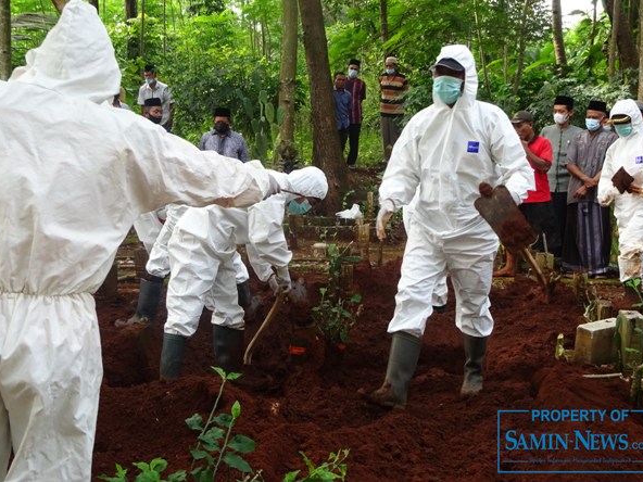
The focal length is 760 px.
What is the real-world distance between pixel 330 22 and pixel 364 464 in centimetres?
2345

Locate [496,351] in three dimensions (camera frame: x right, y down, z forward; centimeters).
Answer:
(142, 89, 618)

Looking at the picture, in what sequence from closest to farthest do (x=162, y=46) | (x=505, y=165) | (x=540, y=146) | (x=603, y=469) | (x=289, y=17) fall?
(x=603, y=469) → (x=505, y=165) → (x=540, y=146) → (x=289, y=17) → (x=162, y=46)

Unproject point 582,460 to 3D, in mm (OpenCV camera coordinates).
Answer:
(1310, 1103, 3826)

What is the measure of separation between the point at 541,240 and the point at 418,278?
498 centimetres

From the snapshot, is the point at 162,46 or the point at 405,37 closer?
the point at 405,37

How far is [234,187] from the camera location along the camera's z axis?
3.30 m

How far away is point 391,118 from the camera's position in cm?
1397

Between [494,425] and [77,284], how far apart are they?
2734 mm

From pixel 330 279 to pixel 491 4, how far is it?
8086 mm

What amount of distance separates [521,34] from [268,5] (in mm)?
6813

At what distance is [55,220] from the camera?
272cm

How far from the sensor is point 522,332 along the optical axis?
6.64 meters

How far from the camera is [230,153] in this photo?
8698 millimetres

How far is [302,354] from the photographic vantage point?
615 cm

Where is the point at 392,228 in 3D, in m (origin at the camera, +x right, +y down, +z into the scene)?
(1.08, -0.19, 11.60)

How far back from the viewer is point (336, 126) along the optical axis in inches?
476

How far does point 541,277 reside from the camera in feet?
21.9

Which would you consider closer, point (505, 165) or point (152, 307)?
point (505, 165)

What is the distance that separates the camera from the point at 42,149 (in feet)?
8.99

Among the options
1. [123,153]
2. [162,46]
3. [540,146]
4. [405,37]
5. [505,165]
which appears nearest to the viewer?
[123,153]

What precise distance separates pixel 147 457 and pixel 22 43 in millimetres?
8563
